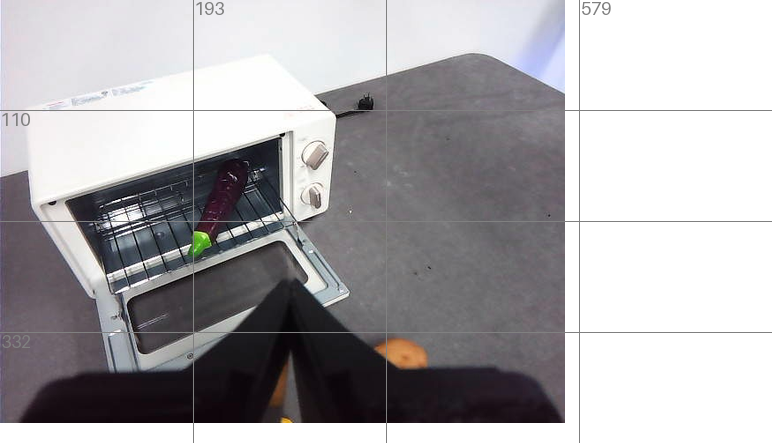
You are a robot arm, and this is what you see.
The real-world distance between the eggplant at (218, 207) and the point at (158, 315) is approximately 17 cm.
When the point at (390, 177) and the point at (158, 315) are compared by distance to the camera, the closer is the point at (158, 315).
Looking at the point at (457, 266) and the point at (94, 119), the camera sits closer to the point at (94, 119).
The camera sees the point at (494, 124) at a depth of 85 cm.
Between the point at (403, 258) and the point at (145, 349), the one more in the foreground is the point at (145, 349).
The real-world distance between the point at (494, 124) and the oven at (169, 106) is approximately 68 cm.
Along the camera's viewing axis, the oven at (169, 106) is 53 cm out.
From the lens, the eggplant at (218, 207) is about 53 cm away.
